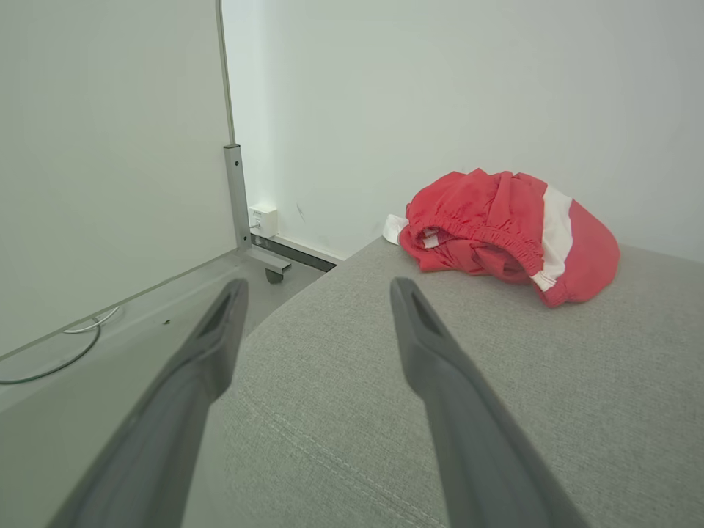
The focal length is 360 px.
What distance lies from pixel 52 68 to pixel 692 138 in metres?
1.017

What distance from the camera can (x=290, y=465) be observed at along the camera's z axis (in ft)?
0.768

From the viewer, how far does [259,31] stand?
2.973 ft

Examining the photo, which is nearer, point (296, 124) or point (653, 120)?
point (653, 120)

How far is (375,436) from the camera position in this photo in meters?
0.246

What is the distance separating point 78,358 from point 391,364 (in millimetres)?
743

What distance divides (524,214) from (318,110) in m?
0.673

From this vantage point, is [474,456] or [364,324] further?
[364,324]

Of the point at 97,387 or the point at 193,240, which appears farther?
the point at 193,240

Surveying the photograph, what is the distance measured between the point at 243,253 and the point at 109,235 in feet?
1.275

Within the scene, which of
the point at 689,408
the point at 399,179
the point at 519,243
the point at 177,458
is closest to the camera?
the point at 177,458

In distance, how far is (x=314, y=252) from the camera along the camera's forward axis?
1076 mm

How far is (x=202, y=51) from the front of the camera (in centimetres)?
76.3

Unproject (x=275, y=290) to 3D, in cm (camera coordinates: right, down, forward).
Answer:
(-21.0, 7.2, 96.5)

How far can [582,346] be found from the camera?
1.006 feet

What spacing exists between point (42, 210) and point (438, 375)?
74.8 centimetres

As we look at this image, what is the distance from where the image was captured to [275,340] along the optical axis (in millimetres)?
333

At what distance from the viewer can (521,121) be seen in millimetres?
689

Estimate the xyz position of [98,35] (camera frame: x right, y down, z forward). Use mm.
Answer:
(-441, -403, 580)

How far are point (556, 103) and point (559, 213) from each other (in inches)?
14.28

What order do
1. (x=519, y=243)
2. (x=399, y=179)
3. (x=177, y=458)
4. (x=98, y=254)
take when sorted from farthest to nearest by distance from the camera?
(x=399, y=179) > (x=98, y=254) > (x=519, y=243) > (x=177, y=458)

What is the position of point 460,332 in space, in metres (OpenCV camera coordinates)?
(0.096, 0.061, 0.325)

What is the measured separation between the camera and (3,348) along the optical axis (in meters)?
0.550
